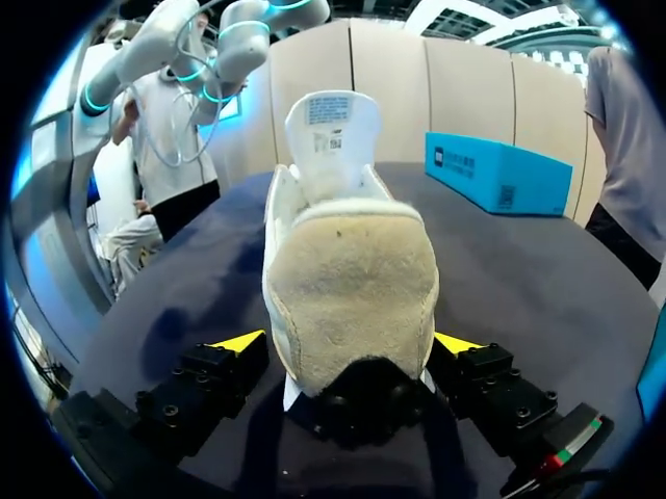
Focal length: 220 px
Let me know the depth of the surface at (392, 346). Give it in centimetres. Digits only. 6
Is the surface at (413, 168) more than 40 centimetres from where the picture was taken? yes
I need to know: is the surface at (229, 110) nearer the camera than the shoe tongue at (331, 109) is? no
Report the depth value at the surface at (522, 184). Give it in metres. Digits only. 0.32
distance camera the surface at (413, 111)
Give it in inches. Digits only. 57
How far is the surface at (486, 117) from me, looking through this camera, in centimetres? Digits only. 131
